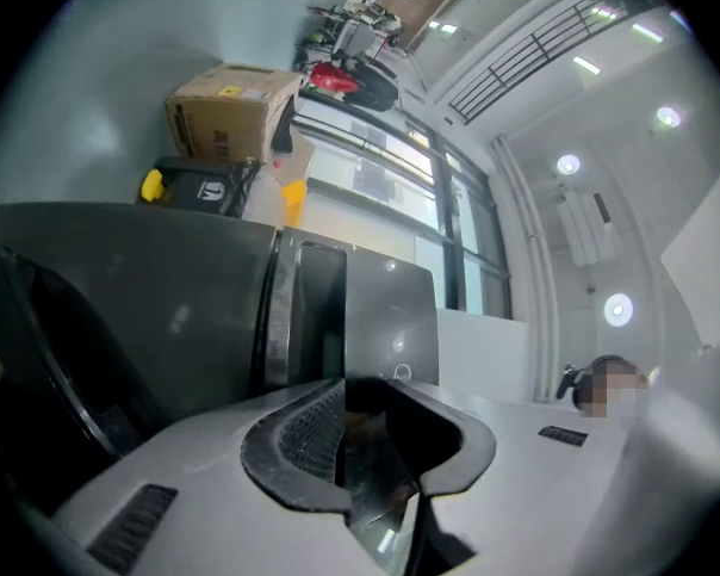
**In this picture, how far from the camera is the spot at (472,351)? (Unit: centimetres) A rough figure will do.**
163 centimetres

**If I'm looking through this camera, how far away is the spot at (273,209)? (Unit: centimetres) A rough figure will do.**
66 centimetres

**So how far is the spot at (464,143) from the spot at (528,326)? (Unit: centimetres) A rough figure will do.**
402 centimetres

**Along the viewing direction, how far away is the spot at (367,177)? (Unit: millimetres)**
1816 millimetres

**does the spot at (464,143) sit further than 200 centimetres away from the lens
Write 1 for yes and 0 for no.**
1

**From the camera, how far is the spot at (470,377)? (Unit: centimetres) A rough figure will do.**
156 centimetres

